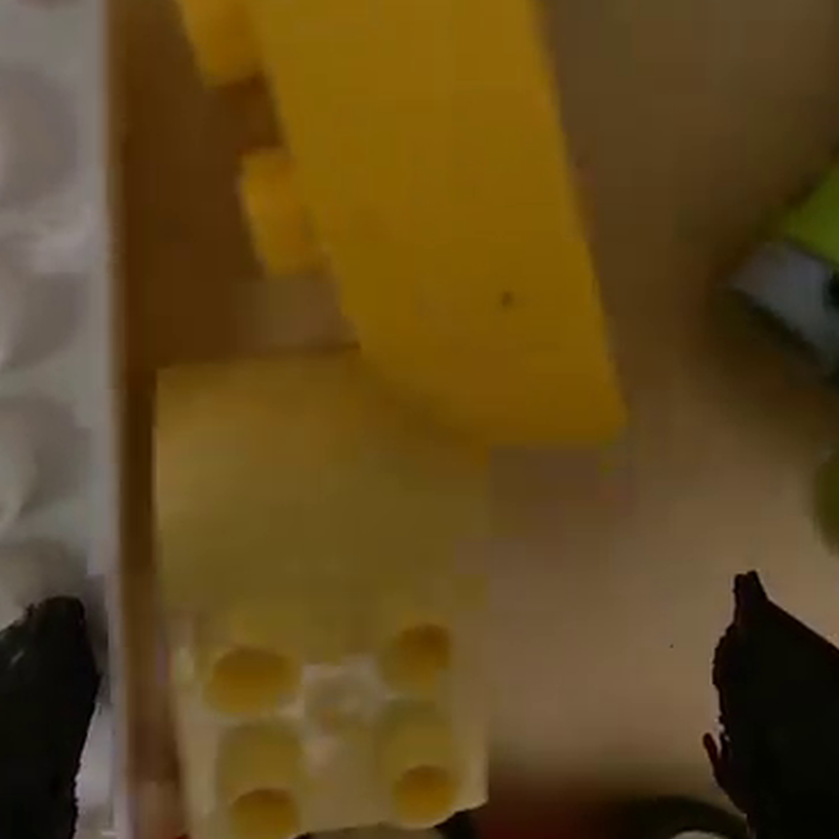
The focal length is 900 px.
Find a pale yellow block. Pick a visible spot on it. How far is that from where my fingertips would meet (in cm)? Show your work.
Where the fingertips would meet: at (402, 651), depth ≈ 9.5 cm
Pale yellow block: at (319, 505), depth ≈ 8.8 cm
Ahead = object depth − fingertip depth = 8.8 − 9.5 = -0.7 cm
Right of the fingertips ≈ -0.8 cm
Down from the fingertips ≈ -1.7 cm
Total distance = √(ahead² + right² + down²) = √((-0.7)² + (-0.8)² + (-1.7)²) = 2.0 cm
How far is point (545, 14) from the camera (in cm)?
10.0
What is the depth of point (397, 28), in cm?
6.8
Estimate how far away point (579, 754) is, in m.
0.127
